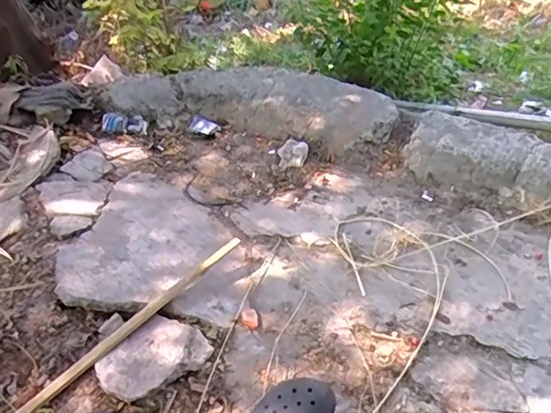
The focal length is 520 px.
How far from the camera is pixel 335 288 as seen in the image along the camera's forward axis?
1254 mm

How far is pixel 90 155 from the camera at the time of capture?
5.566 ft

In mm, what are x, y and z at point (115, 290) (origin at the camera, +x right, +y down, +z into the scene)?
(-376, 197, 1215)

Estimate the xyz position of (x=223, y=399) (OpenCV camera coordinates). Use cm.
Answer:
(-10.3, 38.6, 102.9)

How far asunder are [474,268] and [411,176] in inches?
15.54

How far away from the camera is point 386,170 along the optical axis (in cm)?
161.5

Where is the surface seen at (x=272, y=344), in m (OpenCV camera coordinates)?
(-0.007, 0.295, 1.106)

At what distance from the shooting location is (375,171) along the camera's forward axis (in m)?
1.619

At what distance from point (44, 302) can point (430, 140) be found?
3.832ft

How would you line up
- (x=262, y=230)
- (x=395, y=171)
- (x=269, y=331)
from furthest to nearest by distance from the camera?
1. (x=395, y=171)
2. (x=262, y=230)
3. (x=269, y=331)

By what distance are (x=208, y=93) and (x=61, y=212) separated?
0.762 m

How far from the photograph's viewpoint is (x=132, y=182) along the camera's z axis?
63.19 inches

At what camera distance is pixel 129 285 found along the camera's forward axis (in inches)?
48.30

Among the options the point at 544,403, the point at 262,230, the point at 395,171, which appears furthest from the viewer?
the point at 395,171

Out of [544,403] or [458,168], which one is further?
[458,168]

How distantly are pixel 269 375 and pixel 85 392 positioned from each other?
1.231ft

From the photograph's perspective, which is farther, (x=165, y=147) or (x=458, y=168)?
(x=165, y=147)

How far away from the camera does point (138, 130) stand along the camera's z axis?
1.847 metres

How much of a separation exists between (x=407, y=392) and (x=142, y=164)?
43.98 inches

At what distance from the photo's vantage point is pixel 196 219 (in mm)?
1473

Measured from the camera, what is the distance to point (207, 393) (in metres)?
1.037

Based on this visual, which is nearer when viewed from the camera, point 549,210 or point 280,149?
point 549,210

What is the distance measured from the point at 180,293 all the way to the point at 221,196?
42.8 centimetres
